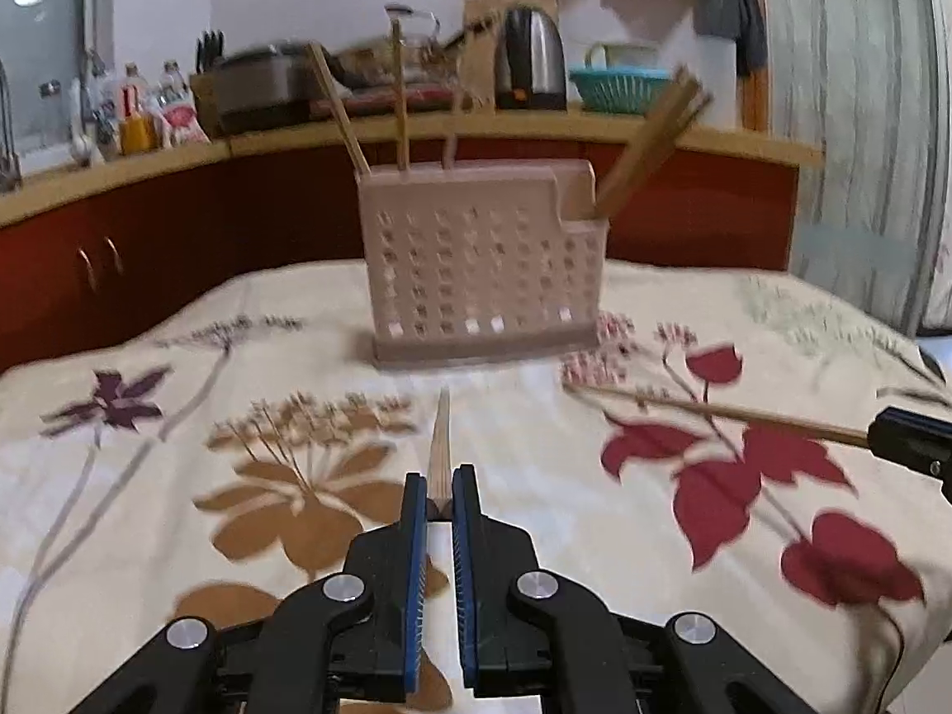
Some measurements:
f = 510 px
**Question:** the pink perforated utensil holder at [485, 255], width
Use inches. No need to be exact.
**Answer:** 7

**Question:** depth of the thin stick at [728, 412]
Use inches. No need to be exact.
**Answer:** 12

